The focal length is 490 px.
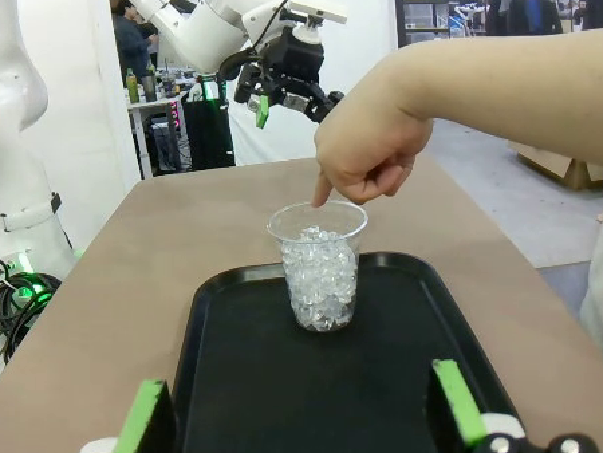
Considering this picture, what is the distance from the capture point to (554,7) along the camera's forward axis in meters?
3.448

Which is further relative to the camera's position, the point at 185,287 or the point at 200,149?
the point at 200,149

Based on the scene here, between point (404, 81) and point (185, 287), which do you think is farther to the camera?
point (185, 287)

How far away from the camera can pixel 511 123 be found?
278 millimetres

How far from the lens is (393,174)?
40.5cm

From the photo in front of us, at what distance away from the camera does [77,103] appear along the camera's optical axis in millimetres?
1751

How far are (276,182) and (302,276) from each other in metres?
0.449

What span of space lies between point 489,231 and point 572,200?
2.663 m

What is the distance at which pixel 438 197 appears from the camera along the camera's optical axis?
0.705 meters

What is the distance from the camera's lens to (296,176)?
2.844 feet

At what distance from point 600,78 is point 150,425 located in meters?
0.265

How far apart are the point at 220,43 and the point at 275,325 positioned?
0.401 m

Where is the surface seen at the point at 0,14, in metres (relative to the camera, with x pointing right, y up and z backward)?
(-0.475, 0.347, -0.628)

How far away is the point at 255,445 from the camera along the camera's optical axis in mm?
325

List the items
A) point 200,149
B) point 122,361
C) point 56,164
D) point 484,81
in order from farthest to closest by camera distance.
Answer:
1. point 200,149
2. point 56,164
3. point 122,361
4. point 484,81

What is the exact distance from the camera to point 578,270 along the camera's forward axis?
211.1cm

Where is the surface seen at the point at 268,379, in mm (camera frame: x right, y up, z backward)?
(-25, -126, -388)

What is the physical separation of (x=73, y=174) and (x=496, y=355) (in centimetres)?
187.4

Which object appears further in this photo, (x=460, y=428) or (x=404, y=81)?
(x=404, y=81)

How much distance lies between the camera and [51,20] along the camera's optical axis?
5.273ft

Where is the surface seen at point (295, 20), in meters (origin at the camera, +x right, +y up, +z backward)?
(-0.004, 0.261, -0.584)

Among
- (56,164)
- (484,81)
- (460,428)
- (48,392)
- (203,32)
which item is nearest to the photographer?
(460,428)

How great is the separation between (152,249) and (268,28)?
13.13 inches
